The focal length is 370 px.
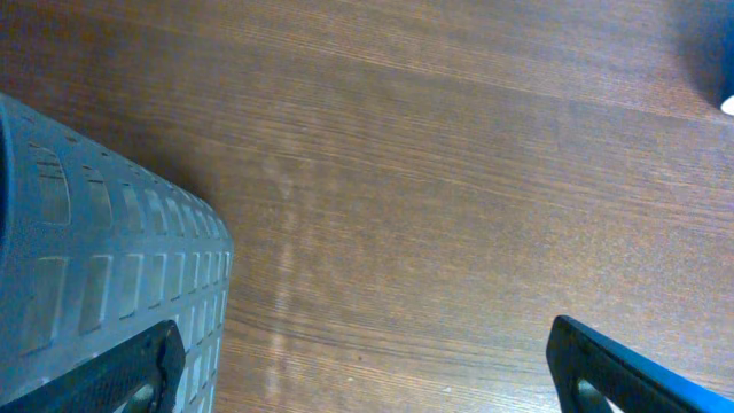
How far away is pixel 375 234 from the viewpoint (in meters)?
0.350

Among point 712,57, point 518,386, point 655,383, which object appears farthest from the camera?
point 712,57

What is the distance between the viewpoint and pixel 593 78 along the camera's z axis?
0.361 m

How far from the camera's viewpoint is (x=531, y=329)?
33.9 centimetres

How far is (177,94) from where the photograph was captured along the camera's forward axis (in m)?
0.367

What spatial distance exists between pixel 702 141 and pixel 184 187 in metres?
0.500

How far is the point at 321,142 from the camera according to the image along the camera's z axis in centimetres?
36.0

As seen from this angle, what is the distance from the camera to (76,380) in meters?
0.064

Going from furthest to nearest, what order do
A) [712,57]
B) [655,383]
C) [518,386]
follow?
[712,57] → [518,386] → [655,383]

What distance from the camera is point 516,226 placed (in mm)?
348

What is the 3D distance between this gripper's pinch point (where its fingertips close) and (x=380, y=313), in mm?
256

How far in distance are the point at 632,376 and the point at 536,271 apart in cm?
29.7

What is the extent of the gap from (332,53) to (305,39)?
3.0 cm

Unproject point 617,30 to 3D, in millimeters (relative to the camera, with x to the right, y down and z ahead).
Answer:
(246, -176, 365)

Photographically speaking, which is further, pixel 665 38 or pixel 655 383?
pixel 665 38

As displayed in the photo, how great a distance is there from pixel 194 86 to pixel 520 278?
36.5 cm

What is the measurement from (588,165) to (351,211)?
230mm

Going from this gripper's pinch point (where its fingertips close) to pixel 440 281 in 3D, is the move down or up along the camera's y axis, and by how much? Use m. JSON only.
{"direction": "down", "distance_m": 0.035}

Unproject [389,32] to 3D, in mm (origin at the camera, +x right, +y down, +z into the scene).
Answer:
(20, -174, 370)

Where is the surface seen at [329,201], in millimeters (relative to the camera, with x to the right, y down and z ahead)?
(-37, -6, 354)

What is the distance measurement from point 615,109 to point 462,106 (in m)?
0.148

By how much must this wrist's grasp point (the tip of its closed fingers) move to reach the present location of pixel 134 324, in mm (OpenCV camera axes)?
(-103, 18, 68)

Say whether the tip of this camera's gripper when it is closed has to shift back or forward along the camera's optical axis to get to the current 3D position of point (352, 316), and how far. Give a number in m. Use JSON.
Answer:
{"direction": "forward", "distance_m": 0.248}

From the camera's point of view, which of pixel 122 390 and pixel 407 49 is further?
pixel 407 49

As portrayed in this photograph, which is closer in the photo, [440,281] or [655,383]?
[655,383]

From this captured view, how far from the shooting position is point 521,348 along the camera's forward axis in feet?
1.107

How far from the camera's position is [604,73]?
1.185 ft
